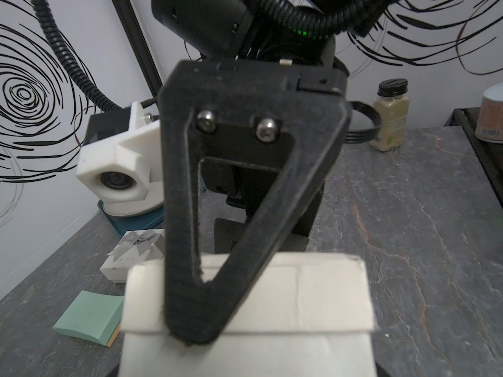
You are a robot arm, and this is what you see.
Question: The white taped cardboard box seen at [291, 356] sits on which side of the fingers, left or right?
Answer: Should be right.

